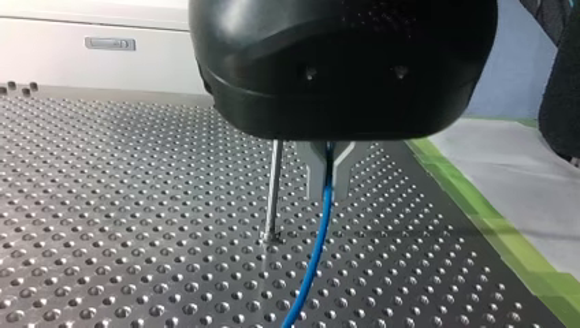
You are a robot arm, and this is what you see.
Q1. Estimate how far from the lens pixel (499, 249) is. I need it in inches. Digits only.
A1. 14.4

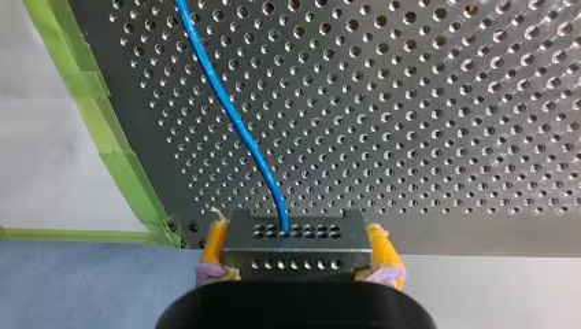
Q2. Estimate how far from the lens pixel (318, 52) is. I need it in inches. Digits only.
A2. 12.6

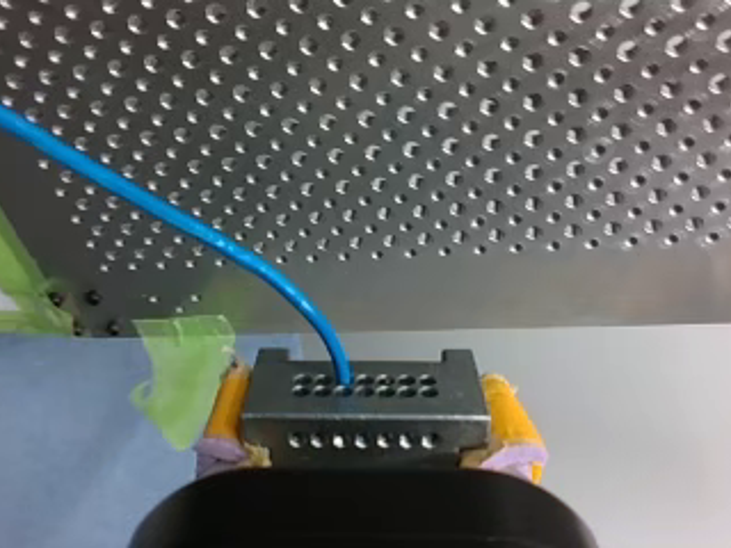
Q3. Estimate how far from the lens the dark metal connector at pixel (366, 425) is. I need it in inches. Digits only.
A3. 4.5

